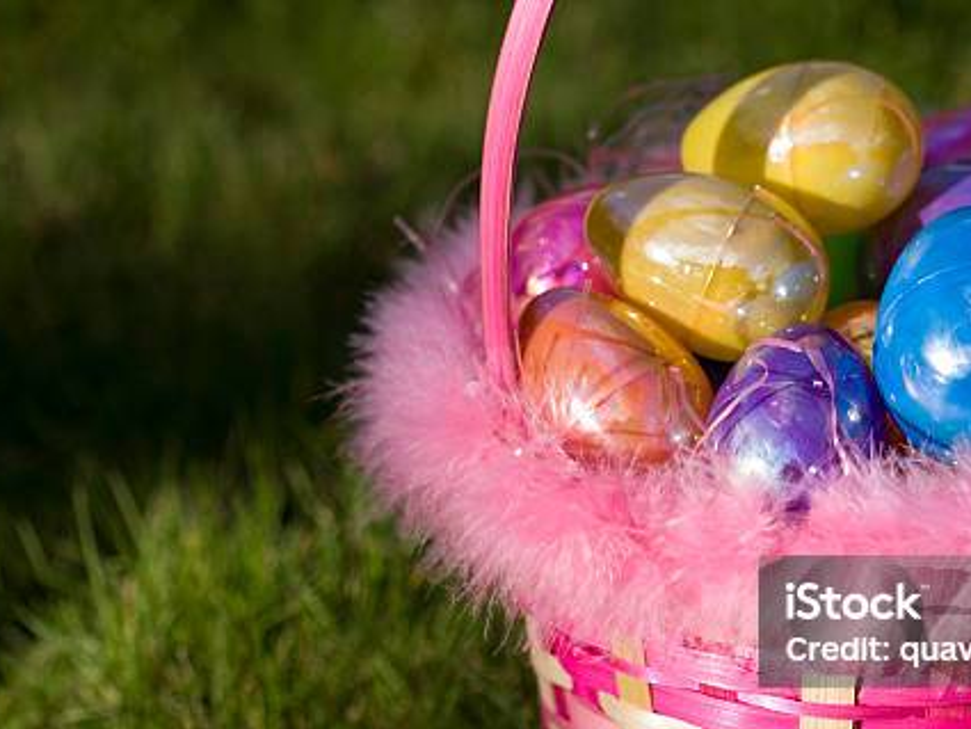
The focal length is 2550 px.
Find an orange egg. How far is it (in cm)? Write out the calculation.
Pixel: (611, 380)
Edge pixels: (522, 316), (693, 442)
Span in pixels = √((693 - 522)² + (442 - 316)²) = 212 px
True span ≈ 4.3 cm
Distance = focal length · true span / span in pixels = 2550 · 4.3 / 212 = 51.7 cm
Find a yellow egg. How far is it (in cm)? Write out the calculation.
Pixel: (709, 259)
Edge pixels: (588, 213), (825, 302)
Span in pixels = √((825 - 588)² + (302 - 213)²) = 253 px
True span ≈ 5.4 cm
Distance = focal length · true span / span in pixels = 2550 · 5.4 / 253 = 54.4 cm
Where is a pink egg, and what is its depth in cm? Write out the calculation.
Pixel: (554, 250)
Edge pixels: (517, 311), (572, 193)
Span in pixels = √((572 - 517)² + (311 - 193)²) = 130 px
True span ≈ 2.9 cm
Distance = focal length · true span / span in pixels = 2550 · 2.9 / 130 = 56.9 cm
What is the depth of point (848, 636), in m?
0.489
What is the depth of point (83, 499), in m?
0.707
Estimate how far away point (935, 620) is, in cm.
48.5
